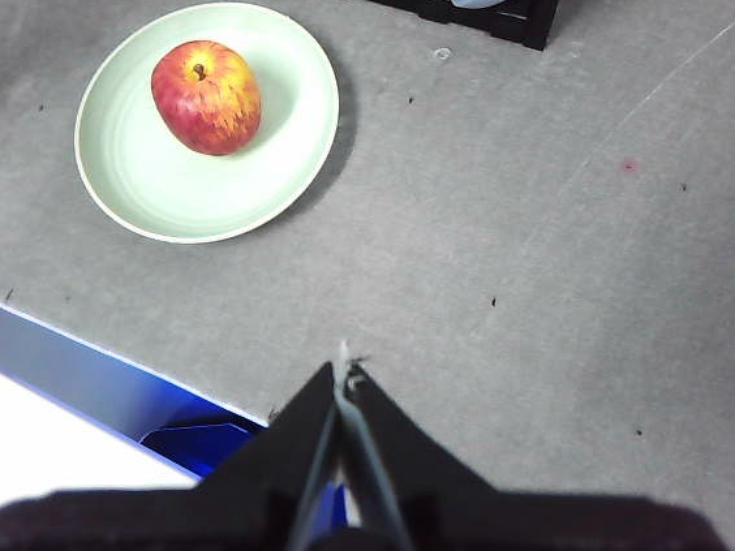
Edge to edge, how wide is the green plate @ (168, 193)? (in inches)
7.9 inches
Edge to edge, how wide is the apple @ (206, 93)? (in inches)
2.7 inches
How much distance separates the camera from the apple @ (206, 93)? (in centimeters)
38.4 centimeters
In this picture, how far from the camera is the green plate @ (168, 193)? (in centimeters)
43.9 centimeters
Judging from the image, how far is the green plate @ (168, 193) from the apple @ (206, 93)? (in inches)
3.6 inches
